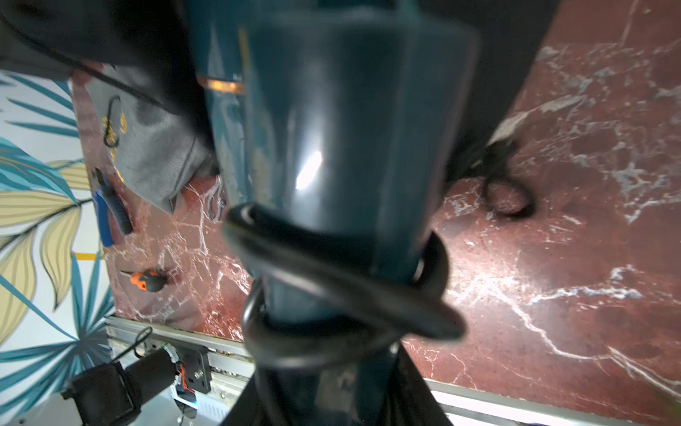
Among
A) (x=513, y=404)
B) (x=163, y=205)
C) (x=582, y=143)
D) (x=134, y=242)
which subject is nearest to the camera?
(x=582, y=143)

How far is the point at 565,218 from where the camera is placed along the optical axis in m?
0.16

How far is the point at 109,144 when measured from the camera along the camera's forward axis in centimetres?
31.4

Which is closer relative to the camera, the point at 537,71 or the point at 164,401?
the point at 537,71

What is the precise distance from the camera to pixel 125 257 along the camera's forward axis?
501 millimetres

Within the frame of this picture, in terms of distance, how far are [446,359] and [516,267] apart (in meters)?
0.10

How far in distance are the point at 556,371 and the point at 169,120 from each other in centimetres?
40.1

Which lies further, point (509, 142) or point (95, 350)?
point (95, 350)

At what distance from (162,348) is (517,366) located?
51.1cm

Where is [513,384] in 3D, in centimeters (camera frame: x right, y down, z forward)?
(14.2, 12.9, 18.8)

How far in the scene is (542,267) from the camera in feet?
0.56

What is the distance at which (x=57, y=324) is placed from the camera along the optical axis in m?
0.53

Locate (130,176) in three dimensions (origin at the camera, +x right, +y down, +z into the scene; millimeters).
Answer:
(-253, -39, 297)

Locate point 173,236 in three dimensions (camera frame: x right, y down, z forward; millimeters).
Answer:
(-269, 43, 400)

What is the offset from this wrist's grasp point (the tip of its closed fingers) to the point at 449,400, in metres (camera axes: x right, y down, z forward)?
(0.102, 0.108, 0.118)

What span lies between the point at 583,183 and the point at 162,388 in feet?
1.94

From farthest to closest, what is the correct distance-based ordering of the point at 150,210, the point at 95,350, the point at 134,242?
the point at 95,350
the point at 134,242
the point at 150,210

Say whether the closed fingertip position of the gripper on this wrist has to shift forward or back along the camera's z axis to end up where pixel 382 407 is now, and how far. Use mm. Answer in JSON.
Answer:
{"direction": "back", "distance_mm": 34}

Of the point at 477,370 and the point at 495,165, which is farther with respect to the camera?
the point at 477,370

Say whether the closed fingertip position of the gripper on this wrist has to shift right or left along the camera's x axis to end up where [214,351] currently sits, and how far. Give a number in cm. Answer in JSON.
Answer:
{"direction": "left", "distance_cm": 19.1}

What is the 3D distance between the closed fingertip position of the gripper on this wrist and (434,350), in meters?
0.16

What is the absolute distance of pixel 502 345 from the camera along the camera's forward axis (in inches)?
7.44

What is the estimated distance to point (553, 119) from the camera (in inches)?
6.25

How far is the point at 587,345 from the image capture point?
0.17 metres

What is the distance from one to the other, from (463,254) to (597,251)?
0.08 meters

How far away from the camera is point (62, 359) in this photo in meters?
0.53

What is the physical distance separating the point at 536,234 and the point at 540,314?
0.184ft
